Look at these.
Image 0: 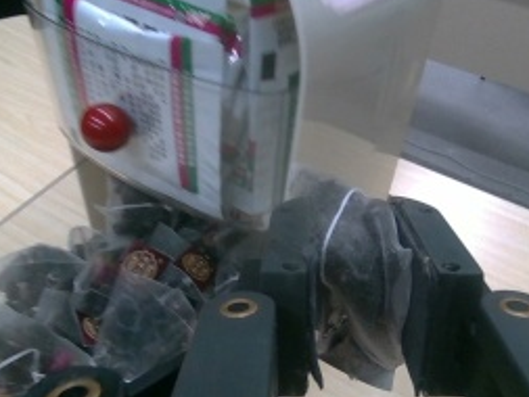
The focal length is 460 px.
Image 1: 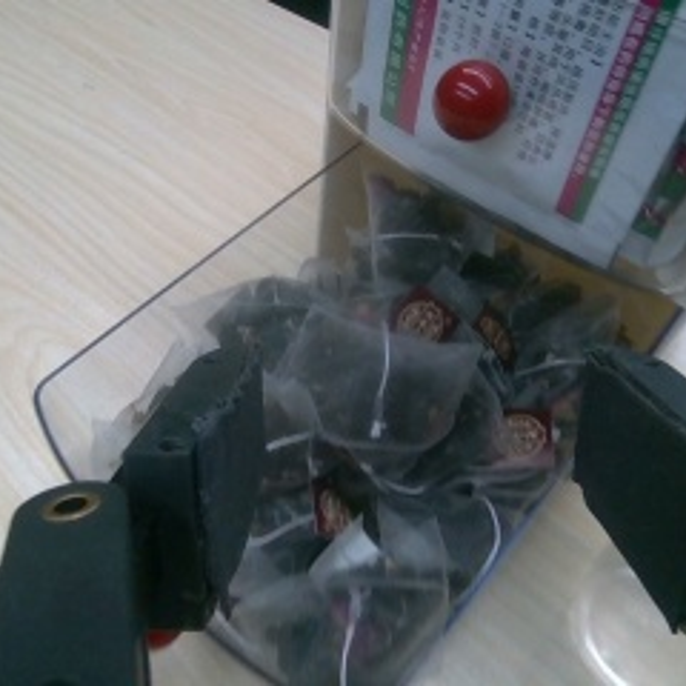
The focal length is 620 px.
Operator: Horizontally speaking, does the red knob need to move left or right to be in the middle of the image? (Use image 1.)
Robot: left
